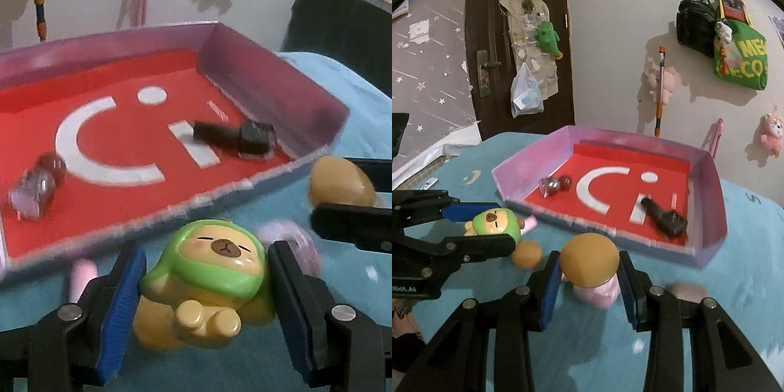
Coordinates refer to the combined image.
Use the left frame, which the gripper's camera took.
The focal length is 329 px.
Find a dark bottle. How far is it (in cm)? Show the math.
Location: (237, 138)
Endpoints: (192, 136), (275, 140)
Size in pixels = √((275 - 192)² + (140 - 136)²) = 83 px
Physical size ≈ 7.6 cm
Distance from the camera = focal length · physical size / size in pixels = 329 · 7.6 / 83 = 30.1 cm
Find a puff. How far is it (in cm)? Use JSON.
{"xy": [338, 183], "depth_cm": 14.9}
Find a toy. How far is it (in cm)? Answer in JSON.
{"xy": [207, 276], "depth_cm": 9.7}
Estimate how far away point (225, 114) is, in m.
0.350
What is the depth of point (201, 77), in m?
0.399
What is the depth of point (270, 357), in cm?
16.9
